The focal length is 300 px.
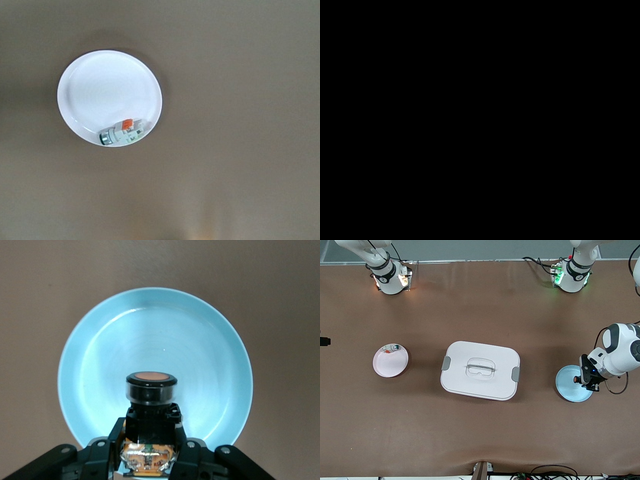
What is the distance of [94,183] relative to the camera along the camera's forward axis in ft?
2.06

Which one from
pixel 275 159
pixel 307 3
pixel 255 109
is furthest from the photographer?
pixel 275 159

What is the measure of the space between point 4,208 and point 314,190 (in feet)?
2.30

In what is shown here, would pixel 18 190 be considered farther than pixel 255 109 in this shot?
Yes

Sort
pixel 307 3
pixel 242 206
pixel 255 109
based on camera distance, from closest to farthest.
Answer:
pixel 307 3, pixel 255 109, pixel 242 206

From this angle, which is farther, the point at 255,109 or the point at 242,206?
the point at 242,206

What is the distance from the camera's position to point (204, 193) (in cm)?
65.0

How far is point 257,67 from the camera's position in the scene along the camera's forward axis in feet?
1.72

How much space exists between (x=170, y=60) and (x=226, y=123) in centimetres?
16.6

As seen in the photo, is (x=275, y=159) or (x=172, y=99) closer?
(x=172, y=99)

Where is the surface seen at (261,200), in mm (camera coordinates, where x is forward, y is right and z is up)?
(664, 232, -185)

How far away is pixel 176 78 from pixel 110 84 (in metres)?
0.12

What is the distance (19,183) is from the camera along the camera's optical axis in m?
0.62

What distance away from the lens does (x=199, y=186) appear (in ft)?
2.10

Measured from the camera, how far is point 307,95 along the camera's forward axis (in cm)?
55.1

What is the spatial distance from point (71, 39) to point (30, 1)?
7.9cm

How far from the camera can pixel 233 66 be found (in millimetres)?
523

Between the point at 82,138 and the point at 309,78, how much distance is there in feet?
1.42

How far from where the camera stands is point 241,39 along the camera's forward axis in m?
0.50

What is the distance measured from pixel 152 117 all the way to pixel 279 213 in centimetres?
39.8

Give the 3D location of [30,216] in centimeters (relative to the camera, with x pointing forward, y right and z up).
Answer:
(66.7, -29.8, -22.3)

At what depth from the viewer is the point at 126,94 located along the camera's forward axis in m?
0.54

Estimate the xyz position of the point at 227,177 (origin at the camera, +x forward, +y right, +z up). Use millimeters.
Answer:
(631, 146, -125)
